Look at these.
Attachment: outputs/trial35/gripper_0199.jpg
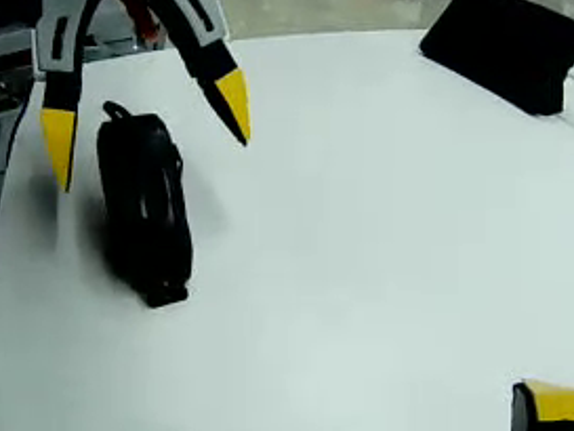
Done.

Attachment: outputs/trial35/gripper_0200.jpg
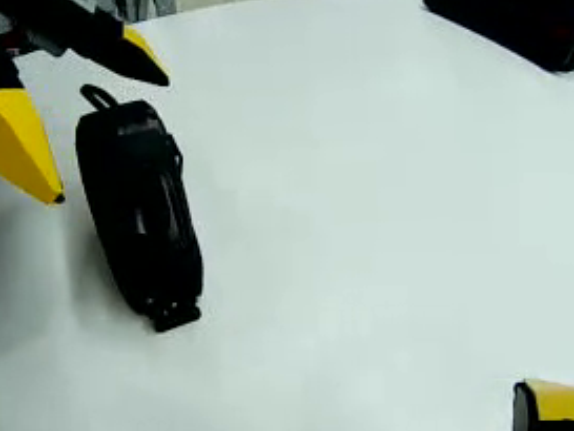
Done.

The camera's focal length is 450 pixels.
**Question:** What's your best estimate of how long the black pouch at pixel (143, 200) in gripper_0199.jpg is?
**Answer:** Best guess, 10.9 centimetres.

